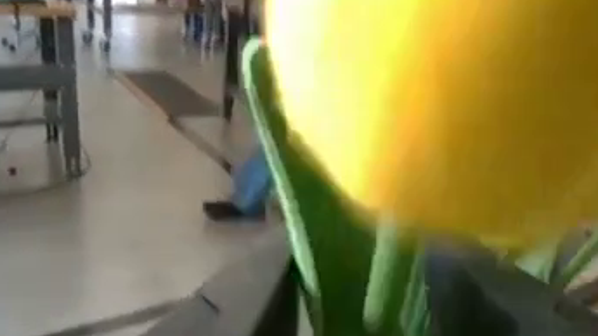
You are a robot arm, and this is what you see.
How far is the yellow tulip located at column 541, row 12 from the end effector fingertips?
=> 2.6 inches.
